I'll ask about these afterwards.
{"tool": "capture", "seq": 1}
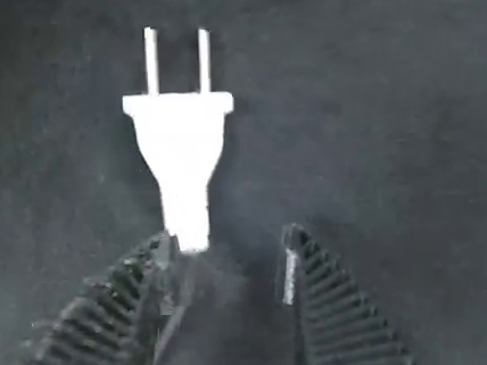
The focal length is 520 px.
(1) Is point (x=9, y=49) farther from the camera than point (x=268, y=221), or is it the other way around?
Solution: Point (x=268, y=221) is the more distant one.
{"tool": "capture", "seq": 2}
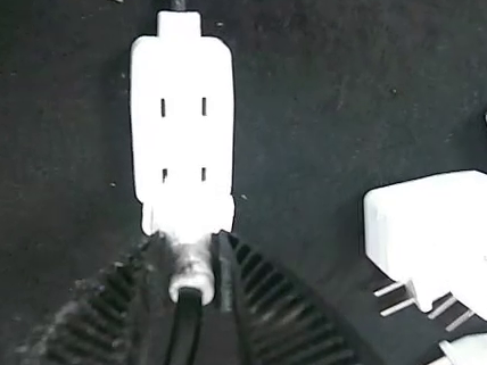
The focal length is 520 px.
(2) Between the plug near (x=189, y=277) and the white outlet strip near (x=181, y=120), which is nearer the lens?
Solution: The plug, I think.
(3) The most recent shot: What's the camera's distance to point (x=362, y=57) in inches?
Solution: Depth: 6.9 inches.
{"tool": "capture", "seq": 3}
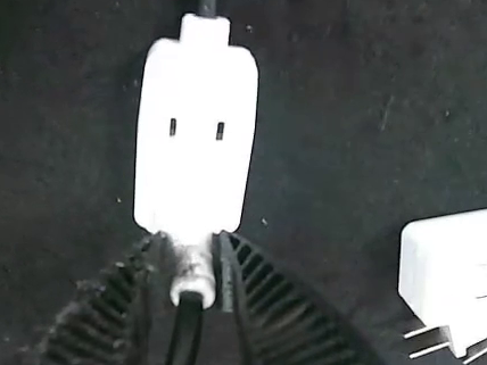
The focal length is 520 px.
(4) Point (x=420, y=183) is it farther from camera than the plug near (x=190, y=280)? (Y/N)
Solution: Y
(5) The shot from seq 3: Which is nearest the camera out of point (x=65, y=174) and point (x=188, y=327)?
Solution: Point (x=188, y=327), by the look of it.
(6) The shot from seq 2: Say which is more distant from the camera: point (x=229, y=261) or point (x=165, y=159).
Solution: Looks like point (x=165, y=159).
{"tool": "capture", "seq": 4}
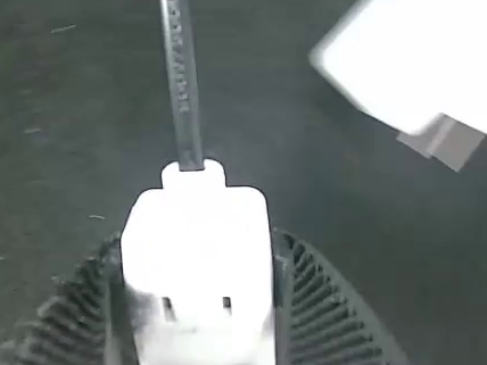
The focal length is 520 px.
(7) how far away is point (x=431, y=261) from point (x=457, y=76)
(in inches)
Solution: About 2.9 inches, straight-line.
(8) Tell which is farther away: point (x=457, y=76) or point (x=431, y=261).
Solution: It's point (x=431, y=261).
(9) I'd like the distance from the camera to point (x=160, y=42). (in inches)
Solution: Roughly 6.4 inches.
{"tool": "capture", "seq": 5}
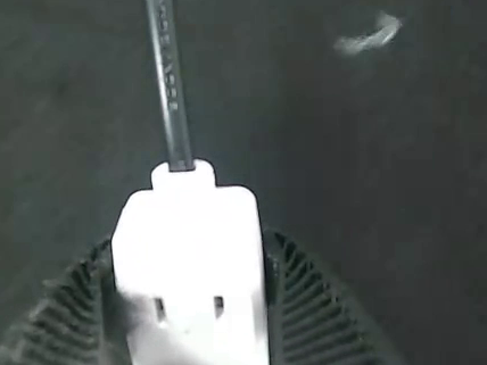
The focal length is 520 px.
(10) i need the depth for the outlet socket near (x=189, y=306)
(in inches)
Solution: About 4.4 inches.
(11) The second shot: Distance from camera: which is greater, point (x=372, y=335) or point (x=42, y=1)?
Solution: Point (x=372, y=335), by depth.
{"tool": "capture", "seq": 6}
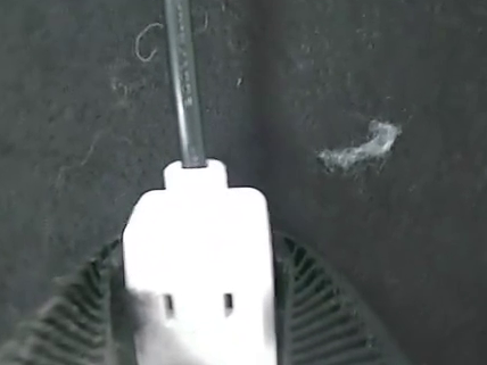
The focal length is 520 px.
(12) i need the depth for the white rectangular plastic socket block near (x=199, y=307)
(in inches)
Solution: Around 4.2 inches.
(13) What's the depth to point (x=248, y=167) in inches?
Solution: The depth is 5.3 inches.
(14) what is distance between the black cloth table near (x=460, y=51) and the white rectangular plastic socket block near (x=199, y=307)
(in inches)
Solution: Looks like 3.9 inches.
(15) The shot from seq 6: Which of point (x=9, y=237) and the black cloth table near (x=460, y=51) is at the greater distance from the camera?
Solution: The black cloth table near (x=460, y=51), I'd say.
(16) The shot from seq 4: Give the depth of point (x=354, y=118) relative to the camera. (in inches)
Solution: 6.9 inches from the camera.
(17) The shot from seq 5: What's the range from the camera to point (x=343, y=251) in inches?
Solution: 7.1 inches, roughly.
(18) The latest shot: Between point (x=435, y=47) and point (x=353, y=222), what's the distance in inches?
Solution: Best guess: 2.1 inches.
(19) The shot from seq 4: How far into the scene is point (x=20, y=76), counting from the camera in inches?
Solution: 6.4 inches or so.
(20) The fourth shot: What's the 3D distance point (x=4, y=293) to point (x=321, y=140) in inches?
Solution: About 5.0 inches, straight-line.
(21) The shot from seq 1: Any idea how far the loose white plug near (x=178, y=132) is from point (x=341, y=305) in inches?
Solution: About 2.0 inches.
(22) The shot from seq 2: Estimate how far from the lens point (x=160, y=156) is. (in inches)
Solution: 5.9 inches, roughly.
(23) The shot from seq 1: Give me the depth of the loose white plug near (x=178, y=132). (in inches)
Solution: Looks like 4.5 inches.
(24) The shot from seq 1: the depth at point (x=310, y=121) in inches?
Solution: About 5.4 inches.
